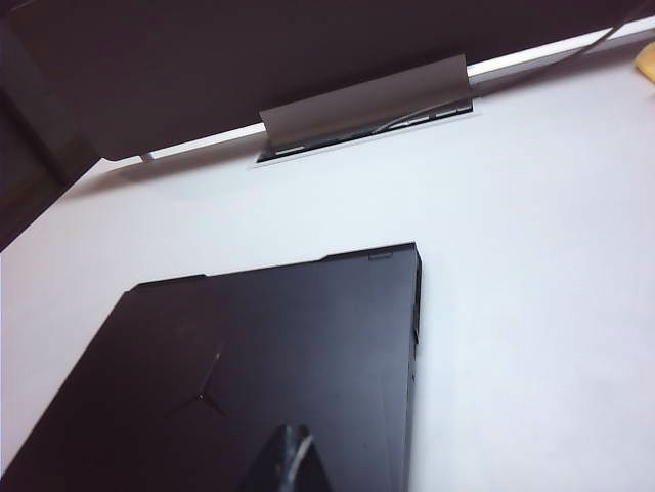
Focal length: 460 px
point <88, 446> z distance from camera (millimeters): 406
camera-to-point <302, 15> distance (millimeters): 759
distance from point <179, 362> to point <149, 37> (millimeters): 628
